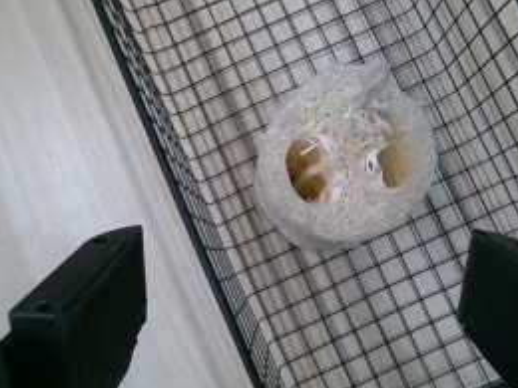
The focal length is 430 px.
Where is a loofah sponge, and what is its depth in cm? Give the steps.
Location: (347, 154)
Opposite edges: (293, 95), (394, 228)
Apparent size = √((394 − 293)² + (228 − 95)²) = 167 px
Actual size ≈ 6.0 cm
Depth = focal length × actual size / apparent size = 430 × 6.0 / 167 = 15.4 cm
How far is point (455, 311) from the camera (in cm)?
22.6
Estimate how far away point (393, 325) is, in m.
0.227
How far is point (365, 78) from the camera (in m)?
0.146
